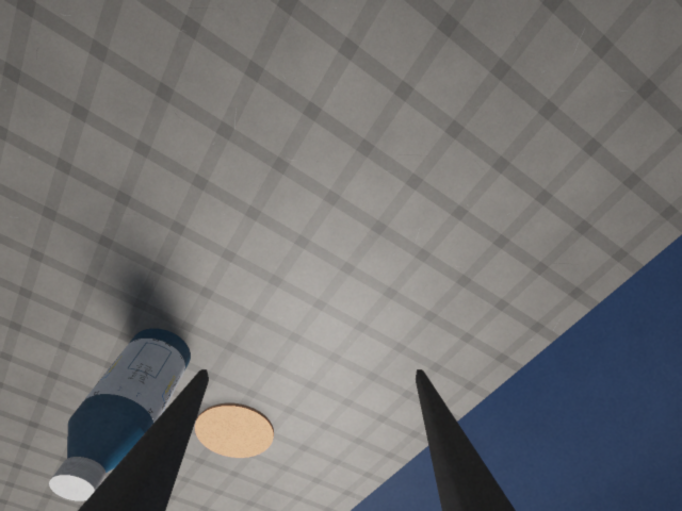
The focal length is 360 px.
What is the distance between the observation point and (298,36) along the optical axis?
243mm

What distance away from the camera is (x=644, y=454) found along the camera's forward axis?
0.408m

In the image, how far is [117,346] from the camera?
0.368 metres

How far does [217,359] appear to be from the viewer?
0.375 m

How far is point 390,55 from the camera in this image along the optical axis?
247mm

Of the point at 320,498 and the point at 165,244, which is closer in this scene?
the point at 165,244

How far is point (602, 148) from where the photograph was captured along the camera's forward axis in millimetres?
274

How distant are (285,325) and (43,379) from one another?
10.90 inches

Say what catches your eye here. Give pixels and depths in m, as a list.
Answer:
- coaster (234,430): 0.419 m
- bottle (119,410): 0.277 m

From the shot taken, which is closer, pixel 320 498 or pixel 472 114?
pixel 472 114

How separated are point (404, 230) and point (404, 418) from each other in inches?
9.22

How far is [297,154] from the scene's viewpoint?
0.278 meters

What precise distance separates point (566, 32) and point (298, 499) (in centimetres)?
57.6

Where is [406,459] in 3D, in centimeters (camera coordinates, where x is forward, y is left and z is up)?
(44.7, -8.1, -25.1)

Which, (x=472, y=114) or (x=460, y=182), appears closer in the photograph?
(x=472, y=114)

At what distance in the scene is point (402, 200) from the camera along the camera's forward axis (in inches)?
11.58

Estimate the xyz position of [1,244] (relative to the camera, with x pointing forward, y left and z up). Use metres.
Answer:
(0.316, 0.296, 0.010)

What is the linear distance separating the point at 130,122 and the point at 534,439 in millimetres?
626
